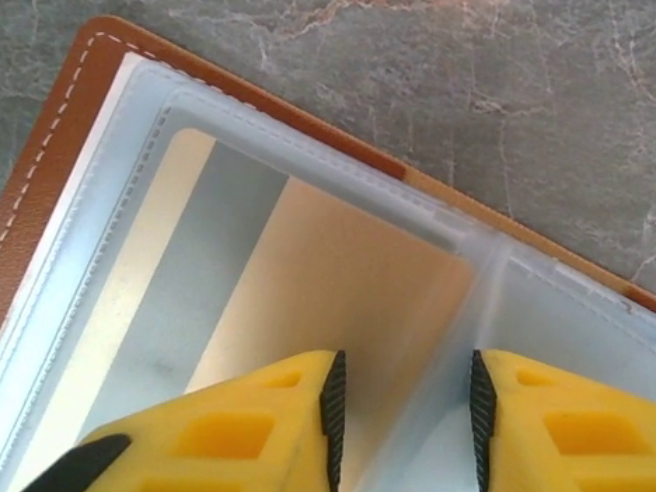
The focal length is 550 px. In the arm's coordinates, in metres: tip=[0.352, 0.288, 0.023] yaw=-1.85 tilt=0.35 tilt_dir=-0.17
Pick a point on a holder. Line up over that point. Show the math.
Holder: pixel (38, 174)
Where the gripper would land: (411, 363)
Offset right in the picture ≈ -0.066 m
Offset up in the picture ≈ 0.033 m
Picture right, in the arm's axes = (cos(yaw), sin(yaw)) = (cos(-1.85), sin(-1.85)) = (-0.276, -0.961)
Picture up, in the arm's axes = (-sin(yaw), cos(yaw)) = (0.961, -0.276)
Move = offset right × picture right + offset up × picture up = -0.066 × (-0.276, -0.961) + 0.033 × (0.961, -0.276) = (0.050, 0.054) m
New position = tip + move = (0.352, 0.288) + (0.050, 0.054) = (0.402, 0.342) m
Distance to move = √(0.050² + 0.054²) = 0.074 m
Lined up before the move (within 0.02 m)? 0.074 ≥ 0.02, so no
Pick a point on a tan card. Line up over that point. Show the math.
Tan card: pixel (332, 286)
Where the gripper would land: (411, 363)
Offset right in the picture ≈ -0.014 m
Offset up in the picture ≈ 0.014 m
Picture right, in the arm's axes = (cos(yaw), sin(yaw)) = (cos(-1.85), sin(-1.85)) = (-0.276, -0.961)
Picture up, in the arm's axes = (-sin(yaw), cos(yaw)) = (0.961, -0.276)
Move = offset right × picture right + offset up × picture up = -0.014 × (-0.276, -0.961) + 0.014 × (0.961, -0.276) = (0.017, 0.010) m
New position = tip + move = (0.352, 0.288) + (0.017, 0.010) = (0.369, 0.298) m
Distance to move = √(0.017² + 0.010²) = 0.01972 m
Lined up before the move (within 0.02 m)? 0.01972 < 0.02, so yes
